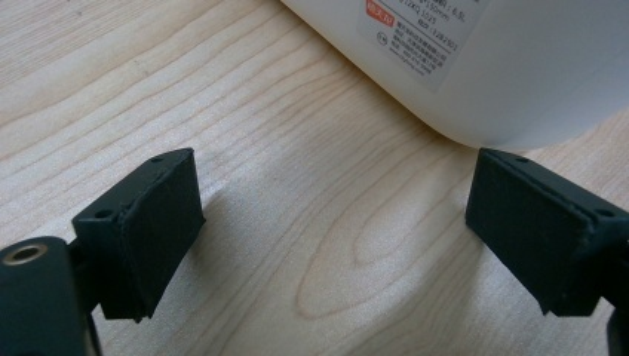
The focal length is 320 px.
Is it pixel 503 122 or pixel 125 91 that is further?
pixel 125 91

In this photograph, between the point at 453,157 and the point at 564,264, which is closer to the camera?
the point at 564,264

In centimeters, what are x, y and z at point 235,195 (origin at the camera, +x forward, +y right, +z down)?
(11.3, -2.8, 0.6)

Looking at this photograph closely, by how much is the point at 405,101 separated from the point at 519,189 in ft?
0.156

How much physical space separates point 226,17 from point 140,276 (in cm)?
11.7

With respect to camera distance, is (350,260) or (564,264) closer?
(564,264)

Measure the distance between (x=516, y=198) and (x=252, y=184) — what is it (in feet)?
0.263

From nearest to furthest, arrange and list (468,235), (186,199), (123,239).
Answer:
(123,239)
(186,199)
(468,235)

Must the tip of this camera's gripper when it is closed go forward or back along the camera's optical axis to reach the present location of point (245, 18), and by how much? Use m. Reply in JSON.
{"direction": "forward", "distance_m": 0.031}

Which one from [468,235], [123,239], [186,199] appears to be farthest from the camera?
[468,235]

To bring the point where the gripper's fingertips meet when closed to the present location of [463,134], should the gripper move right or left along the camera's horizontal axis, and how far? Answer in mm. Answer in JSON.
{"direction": "right", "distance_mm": 38}

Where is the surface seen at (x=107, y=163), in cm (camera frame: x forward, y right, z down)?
(11.4, -7.4, -0.5)

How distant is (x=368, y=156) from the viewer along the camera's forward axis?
0.120m

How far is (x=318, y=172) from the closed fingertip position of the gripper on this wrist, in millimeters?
10

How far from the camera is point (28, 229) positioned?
10.6 cm

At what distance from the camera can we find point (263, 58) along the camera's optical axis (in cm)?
13.3

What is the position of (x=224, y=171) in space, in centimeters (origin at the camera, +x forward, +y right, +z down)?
(11.6, -3.2, -0.3)

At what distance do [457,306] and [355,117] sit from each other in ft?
0.245

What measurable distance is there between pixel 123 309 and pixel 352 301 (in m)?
0.064

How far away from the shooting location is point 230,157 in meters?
0.118

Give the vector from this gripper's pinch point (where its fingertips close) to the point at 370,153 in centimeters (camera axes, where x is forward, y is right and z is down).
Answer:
(1.3, 1.6, -0.5)

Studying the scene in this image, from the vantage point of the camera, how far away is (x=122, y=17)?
0.137 m

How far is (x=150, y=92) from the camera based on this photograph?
12.5 cm

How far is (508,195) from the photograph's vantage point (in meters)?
0.081

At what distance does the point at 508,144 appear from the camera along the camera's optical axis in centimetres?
8.9

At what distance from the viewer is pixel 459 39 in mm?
77

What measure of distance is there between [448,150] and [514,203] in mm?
46
